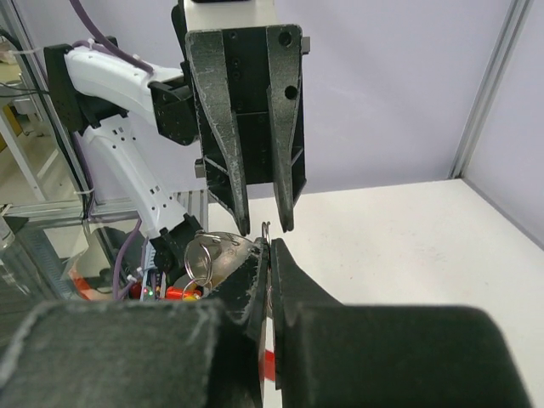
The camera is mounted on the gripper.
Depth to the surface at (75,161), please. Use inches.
29.4 inches.
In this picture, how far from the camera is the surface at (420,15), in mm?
701 millimetres.
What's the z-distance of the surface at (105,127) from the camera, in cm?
48.2 centimetres.
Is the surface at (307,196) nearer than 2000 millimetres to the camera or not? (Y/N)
Y.
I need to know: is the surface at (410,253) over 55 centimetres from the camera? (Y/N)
Y.
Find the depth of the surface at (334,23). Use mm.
686 millimetres.
